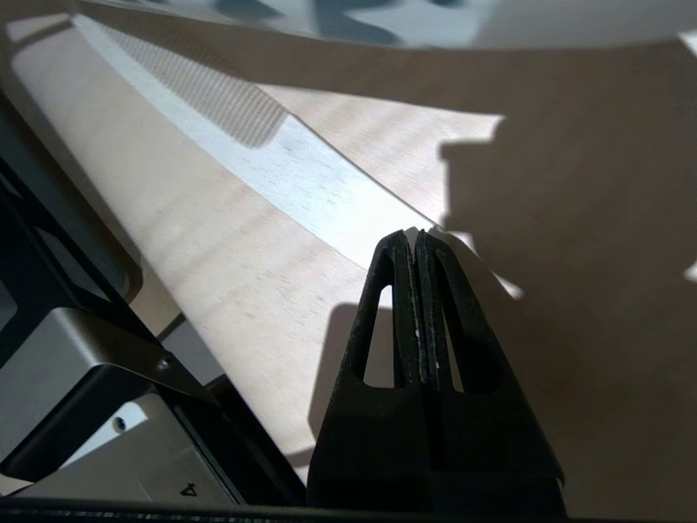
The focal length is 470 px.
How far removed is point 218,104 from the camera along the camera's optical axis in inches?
6.00

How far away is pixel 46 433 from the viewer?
1.114 feet

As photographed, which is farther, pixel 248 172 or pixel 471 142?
pixel 248 172

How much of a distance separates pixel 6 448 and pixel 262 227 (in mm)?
323

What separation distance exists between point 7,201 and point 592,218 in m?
0.392

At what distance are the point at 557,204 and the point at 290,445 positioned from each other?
11.4 cm

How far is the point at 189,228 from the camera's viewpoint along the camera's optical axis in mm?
166

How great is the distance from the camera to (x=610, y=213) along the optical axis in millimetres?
109

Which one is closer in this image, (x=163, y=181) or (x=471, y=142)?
(x=471, y=142)

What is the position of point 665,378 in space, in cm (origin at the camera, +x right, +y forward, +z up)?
(7.6, 10.9, -2.8)

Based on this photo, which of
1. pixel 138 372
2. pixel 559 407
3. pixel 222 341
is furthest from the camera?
pixel 138 372

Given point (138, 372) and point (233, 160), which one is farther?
point (138, 372)

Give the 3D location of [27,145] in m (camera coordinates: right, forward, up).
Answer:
(-0.787, 1.182, 0.285)

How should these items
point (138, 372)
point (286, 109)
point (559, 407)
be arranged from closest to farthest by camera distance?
point (559, 407) < point (286, 109) < point (138, 372)

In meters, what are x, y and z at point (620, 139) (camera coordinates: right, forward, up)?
(0.064, 0.107, 0.029)

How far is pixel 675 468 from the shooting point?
0.110m

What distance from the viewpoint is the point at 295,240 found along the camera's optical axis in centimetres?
14.6

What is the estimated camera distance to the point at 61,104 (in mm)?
189

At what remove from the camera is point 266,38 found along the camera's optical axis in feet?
0.467

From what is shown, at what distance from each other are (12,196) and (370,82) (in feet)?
1.126

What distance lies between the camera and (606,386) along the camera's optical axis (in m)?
0.114

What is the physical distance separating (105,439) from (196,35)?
0.918 feet

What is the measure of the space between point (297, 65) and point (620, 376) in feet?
0.401
